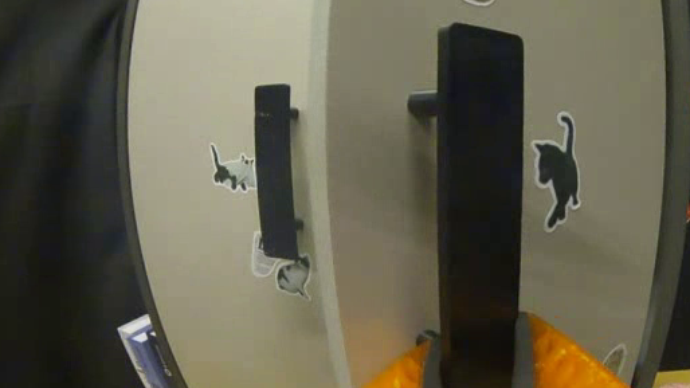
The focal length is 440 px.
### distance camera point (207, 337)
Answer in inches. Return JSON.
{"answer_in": 9.6}

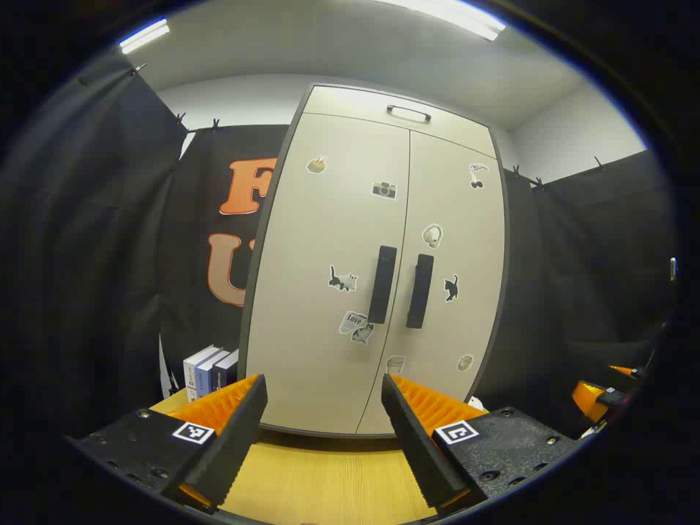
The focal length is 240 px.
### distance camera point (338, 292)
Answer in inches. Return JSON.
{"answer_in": 16.5}

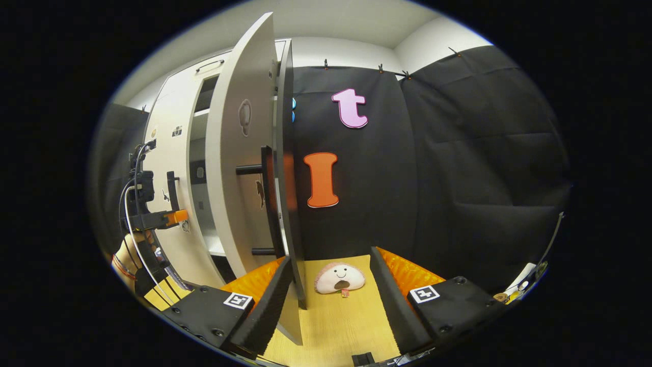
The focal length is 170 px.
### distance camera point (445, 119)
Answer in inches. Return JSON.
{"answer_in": 23.3}

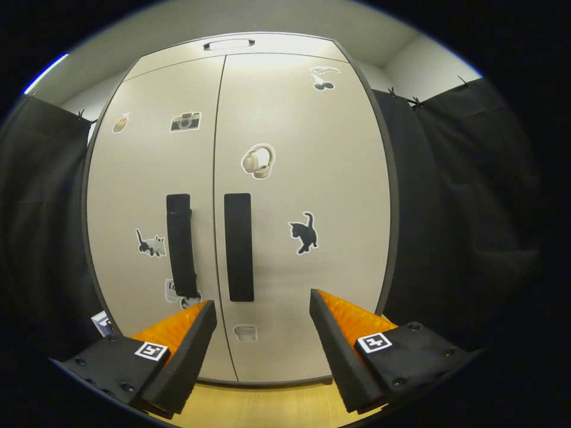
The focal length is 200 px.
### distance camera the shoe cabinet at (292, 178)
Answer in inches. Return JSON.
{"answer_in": 10.0}

